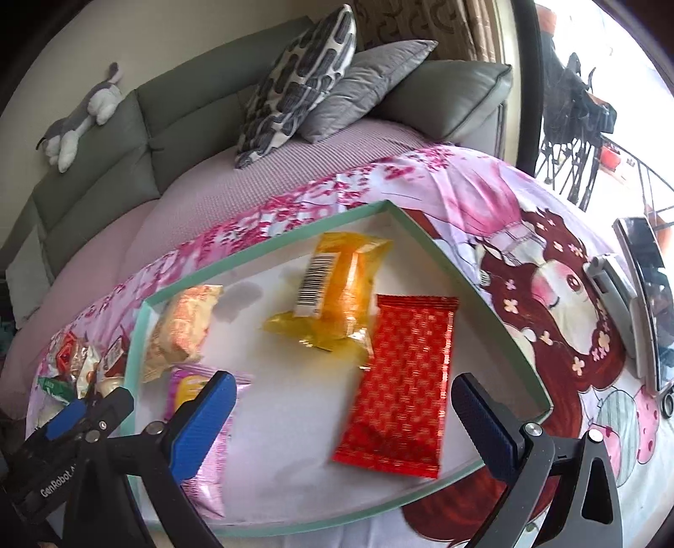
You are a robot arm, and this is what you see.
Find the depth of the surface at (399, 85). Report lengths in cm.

The surface at (399, 85) sits about 44.2 cm away.

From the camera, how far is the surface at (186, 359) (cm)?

Around 16.5 cm.

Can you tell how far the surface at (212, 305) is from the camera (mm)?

221 mm or so.

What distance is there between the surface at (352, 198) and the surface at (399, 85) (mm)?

About 403 mm.

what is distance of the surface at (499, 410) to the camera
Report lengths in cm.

I'd estimate 7.3 cm.

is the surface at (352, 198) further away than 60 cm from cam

no

